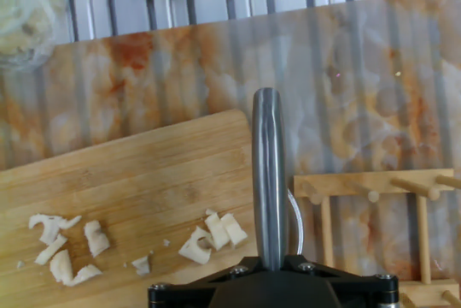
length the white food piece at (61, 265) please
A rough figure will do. The maximum extent of the white food piece at (61, 265) is roughly 3 cm.
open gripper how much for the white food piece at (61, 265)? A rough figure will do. The true width of the white food piece at (61, 265) is 2 cm.
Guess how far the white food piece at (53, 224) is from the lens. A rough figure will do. From where the picture was taken, the white food piece at (53, 224) is about 38 cm away.
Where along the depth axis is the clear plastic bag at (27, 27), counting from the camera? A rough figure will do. Measured from the camera, the clear plastic bag at (27, 27) is 36 cm away.
